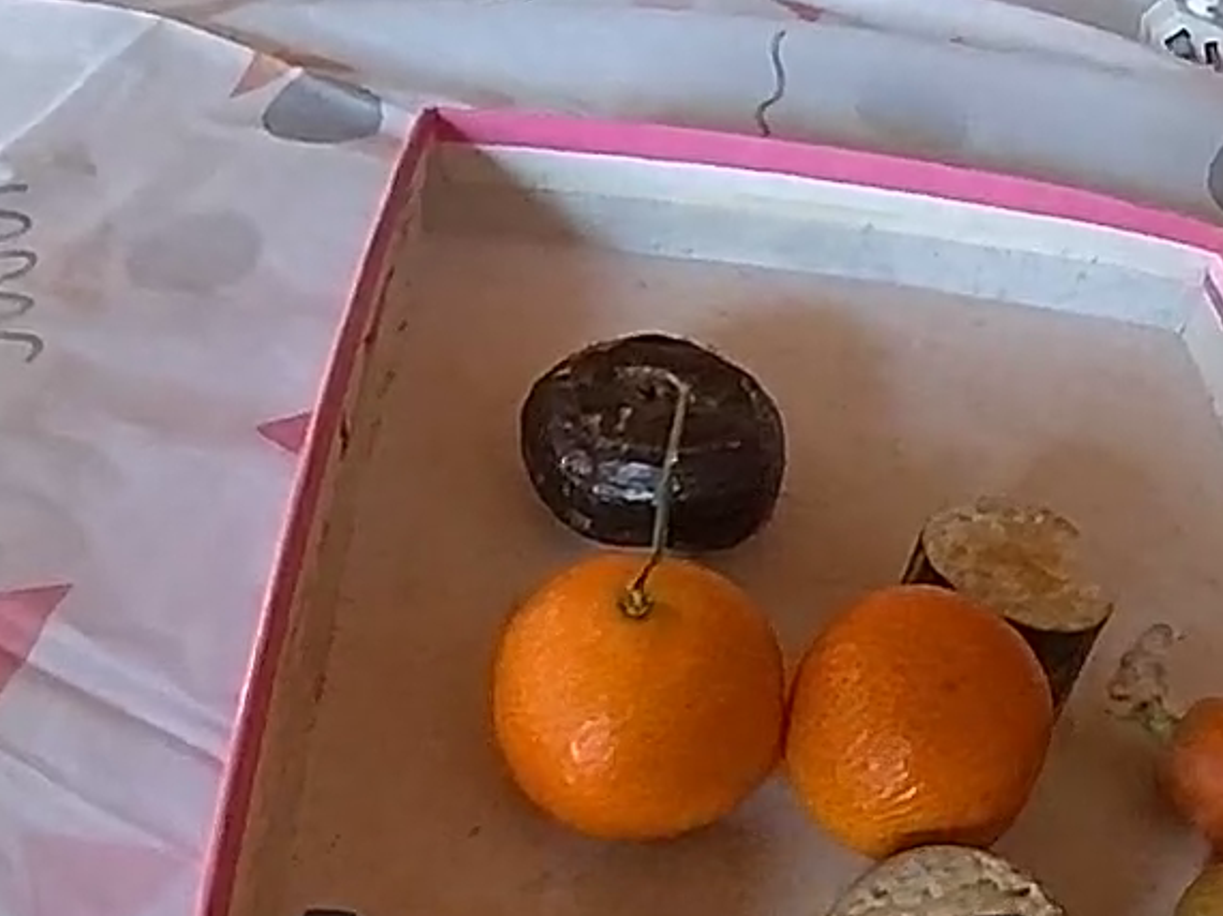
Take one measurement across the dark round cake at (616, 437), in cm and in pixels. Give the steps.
Actual size ≈ 4.5 cm
Endpoints: (519, 426), (787, 458)
Size in the image = √((787 − 519)² + (458 − 426)²) = 270 px
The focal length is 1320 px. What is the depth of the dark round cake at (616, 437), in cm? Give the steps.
Depth = focal length × actual size / size in the image = 1320 × 4.5 / 270 = 22.0 cm
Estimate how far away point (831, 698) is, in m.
0.173
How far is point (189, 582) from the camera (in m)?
0.211
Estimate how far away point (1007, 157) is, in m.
0.344
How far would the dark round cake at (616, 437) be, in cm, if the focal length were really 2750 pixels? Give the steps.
Depth = focal length × actual size / size in the image = 2750 × 4.5 / 270 = 45.8 cm
